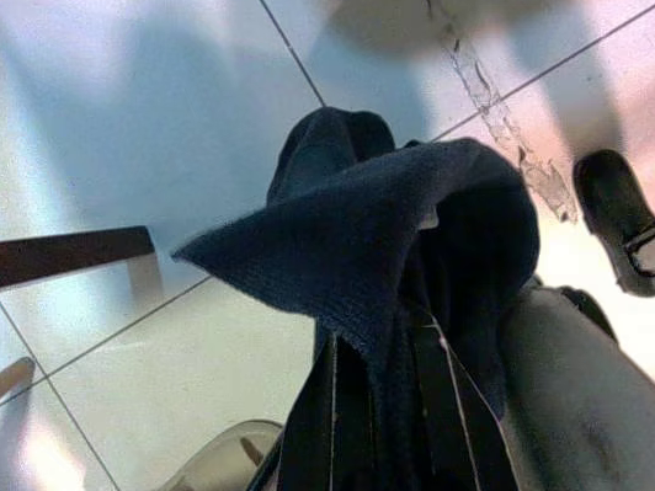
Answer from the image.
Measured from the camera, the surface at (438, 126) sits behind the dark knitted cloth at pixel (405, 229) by 556 millimeters.
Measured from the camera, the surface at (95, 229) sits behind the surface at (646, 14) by 161 millimeters.
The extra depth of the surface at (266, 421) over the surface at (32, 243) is 245 millimeters.
